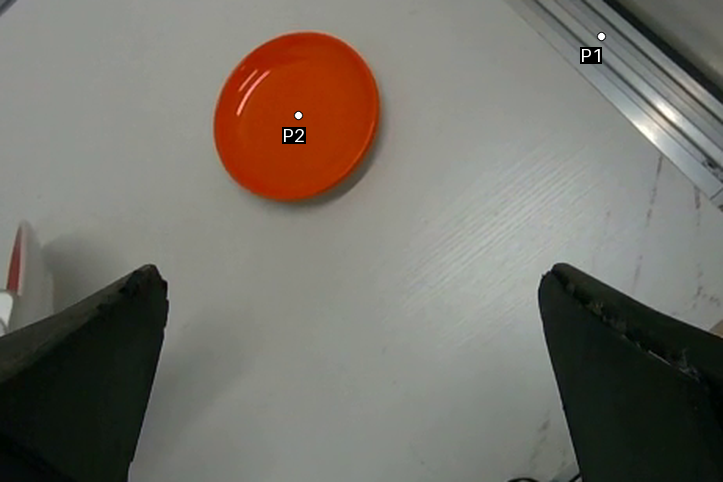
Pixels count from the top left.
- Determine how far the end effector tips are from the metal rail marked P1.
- 43.0 centimetres
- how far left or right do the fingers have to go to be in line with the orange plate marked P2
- 4.8 centimetres left
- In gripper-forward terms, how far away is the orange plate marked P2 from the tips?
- 32.1 centimetres
